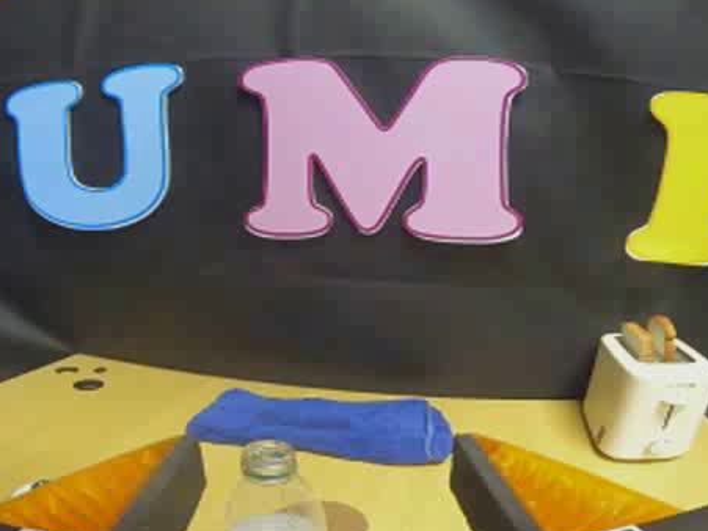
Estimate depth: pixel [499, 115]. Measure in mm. 636
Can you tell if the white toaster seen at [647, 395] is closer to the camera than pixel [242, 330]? yes
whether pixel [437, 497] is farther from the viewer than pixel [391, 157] no
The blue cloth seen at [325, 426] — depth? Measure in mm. 657
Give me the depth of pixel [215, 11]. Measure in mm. 641
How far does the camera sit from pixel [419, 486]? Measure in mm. 530
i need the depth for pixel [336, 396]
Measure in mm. 768
